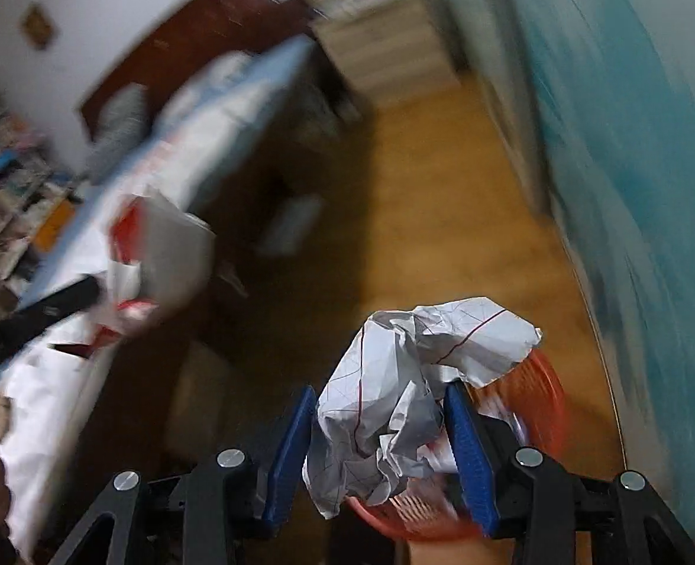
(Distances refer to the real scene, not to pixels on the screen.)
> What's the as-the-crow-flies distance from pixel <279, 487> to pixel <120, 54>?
Around 3.0 metres.
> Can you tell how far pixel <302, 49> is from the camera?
It's roughly 1.5 metres from the lens.
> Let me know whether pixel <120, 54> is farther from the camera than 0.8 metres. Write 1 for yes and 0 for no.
1
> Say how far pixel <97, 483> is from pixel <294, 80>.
About 1.3 metres.
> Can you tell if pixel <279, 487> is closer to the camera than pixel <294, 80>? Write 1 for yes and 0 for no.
1
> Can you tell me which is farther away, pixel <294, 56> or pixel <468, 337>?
Pixel <294, 56>, I'd say.
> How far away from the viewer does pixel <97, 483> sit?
Around 0.4 metres.
